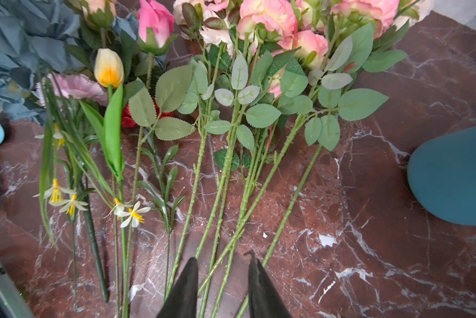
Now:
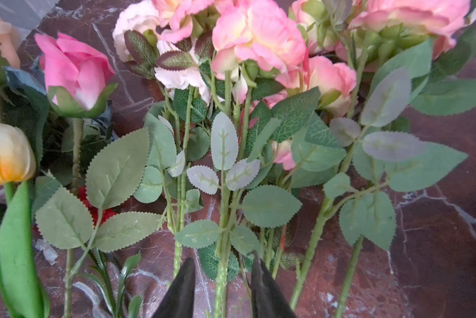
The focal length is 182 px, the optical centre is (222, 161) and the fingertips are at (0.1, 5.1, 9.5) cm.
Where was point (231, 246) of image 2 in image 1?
[236, 138]
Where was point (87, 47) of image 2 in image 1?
[165, 8]
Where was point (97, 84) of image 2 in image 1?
[166, 32]
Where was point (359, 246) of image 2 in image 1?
[316, 153]
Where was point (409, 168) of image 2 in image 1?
[354, 105]
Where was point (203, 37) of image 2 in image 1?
[234, 10]
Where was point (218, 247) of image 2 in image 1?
[229, 135]
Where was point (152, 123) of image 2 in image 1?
[193, 65]
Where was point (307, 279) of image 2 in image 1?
[282, 175]
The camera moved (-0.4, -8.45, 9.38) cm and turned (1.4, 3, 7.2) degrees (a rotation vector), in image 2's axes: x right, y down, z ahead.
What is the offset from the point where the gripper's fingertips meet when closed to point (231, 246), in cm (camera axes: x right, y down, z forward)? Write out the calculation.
Match in image 1: (236, 138)
Lens distortion: small, but non-square pixels can throw off triangulation
Depth by eye ≈ 17.2 cm
Right of the camera ≈ 0.9 cm
Down from the camera ≈ 7.4 cm
Offset = (right, down, depth) - fingertips = (0.9, 7.4, 17.2) - (0.1, 5.1, 9.5) = (0.8, 2.3, 7.7) cm
Would closing now pinch that exact spot? no
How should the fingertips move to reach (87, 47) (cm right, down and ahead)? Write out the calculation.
Match in image 1: (165, 8)
Lens distortion: small
Corrected for the turn = (165, 8) rotated by (-1.4, -3, -7.2) degrees = (137, 21)
Shift in x = 137 - 87 = 50 px
Pixels from centre = 137 - 222 = -85 px
Depth = (focal length × move right - pixels from centre × move ahead) / shift = (182 × (-0.4) - (-85) × 9.38) / 50 = (-72.8 - (-797.3)) / 50 = 724.5 / 50 = 14.5 cm
Right of the camera ≈ -10.8 cm
Down from the camera ≈ -8.6 cm
Offset = (right, down, depth) - fingertips = (-10.8, -8.6, 14.5) - (0.1, 5.1, 9.5) = (-10.9, -13.7, 5.0) cm
Would closing now pinch that exact spot? no
